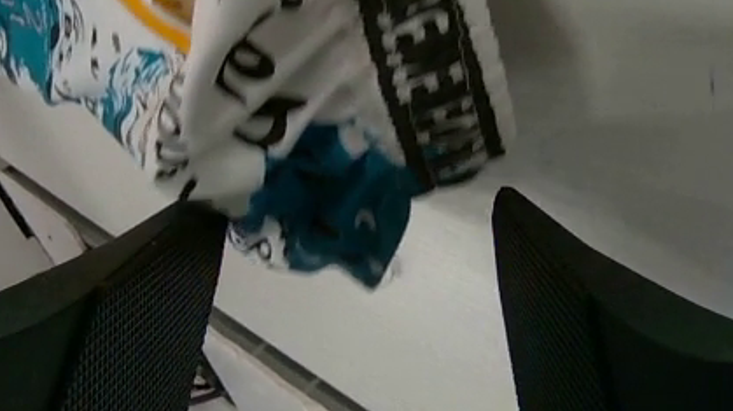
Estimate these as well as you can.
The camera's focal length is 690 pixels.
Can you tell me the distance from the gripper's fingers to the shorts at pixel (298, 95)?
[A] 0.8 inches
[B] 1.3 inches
B
